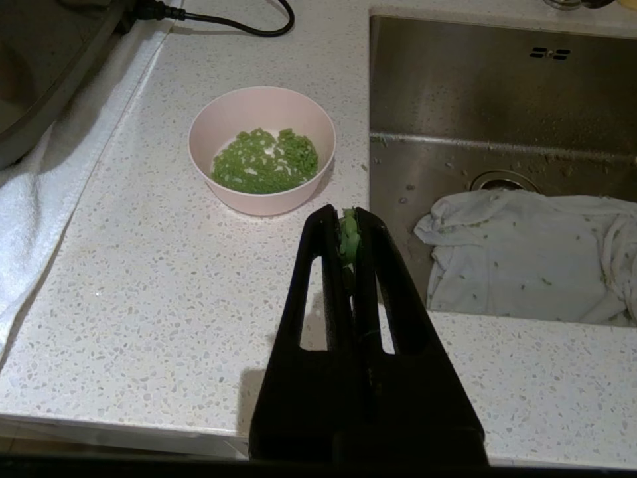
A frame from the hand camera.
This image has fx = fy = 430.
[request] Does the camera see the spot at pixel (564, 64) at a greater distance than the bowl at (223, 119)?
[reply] yes
